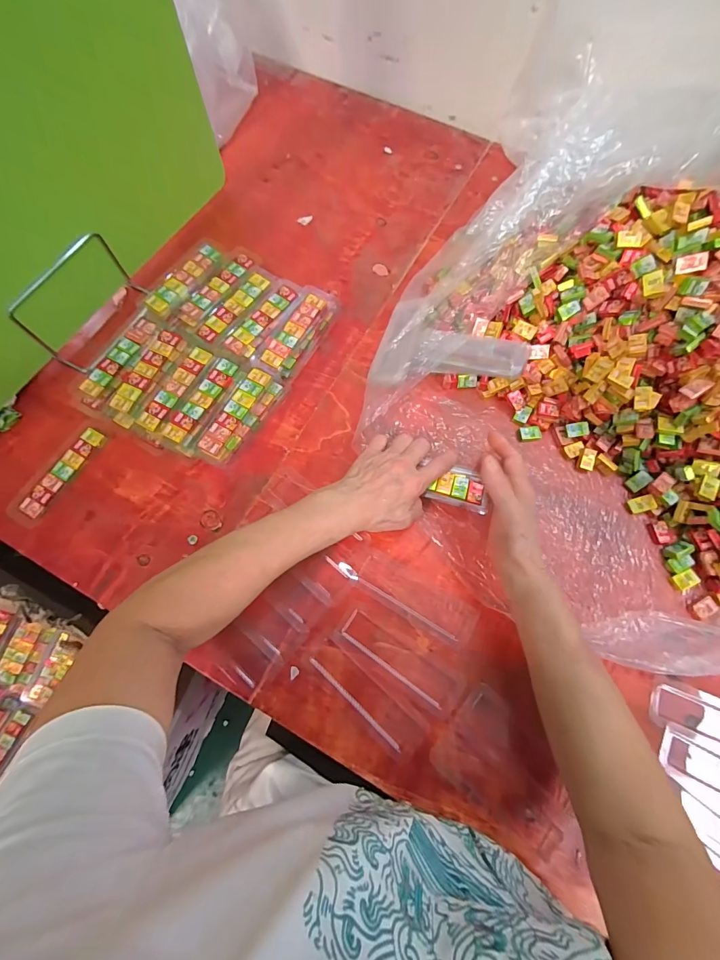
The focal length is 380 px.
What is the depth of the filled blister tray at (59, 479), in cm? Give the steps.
Edges: (97, 429), (21, 516)
Physical size ~ 13.8 cm
Size in the image = sqrt((97 - 21)**2 + (516 - 429)**2) = 116 px
Depth = focal length * physical size / size in the image = 380 * 13.8 / 116 = 45.2 cm
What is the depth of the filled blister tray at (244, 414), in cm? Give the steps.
Edges: (271, 374), (206, 459)
Physical size ~ 13.2 cm
Size in the image = sqrt((271 - 206)**2 + (459 - 374)**2) = 107 px
Depth = focal length * physical size / size in the image = 380 * 13.2 / 107 = 46.9 cm
